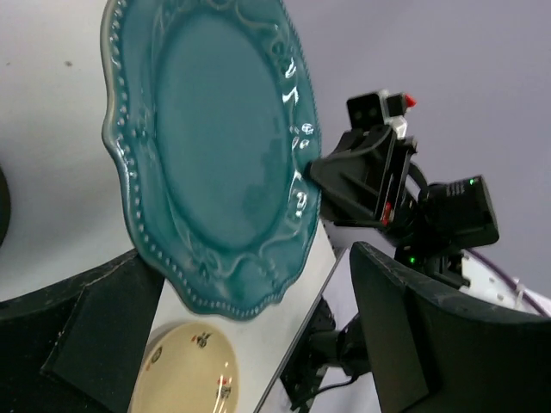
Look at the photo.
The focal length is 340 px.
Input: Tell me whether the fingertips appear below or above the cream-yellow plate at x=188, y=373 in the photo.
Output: above
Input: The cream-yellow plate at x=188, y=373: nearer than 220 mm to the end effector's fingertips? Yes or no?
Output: no
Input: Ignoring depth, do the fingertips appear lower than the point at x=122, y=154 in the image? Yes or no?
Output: yes
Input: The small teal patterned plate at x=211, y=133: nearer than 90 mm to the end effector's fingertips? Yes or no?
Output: yes
